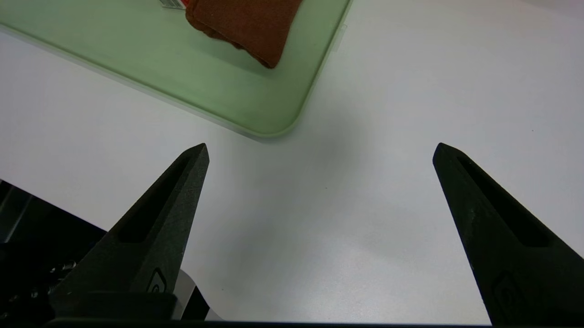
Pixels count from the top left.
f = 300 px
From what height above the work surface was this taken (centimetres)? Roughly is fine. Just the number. 28
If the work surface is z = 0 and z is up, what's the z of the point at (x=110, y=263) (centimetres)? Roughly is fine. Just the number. 21
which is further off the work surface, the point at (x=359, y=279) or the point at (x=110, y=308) point at (x=110, y=308)
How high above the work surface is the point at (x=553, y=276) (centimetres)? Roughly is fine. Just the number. 21
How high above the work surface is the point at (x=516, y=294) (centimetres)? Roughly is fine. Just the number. 21
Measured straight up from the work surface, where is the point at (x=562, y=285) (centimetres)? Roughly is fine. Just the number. 21
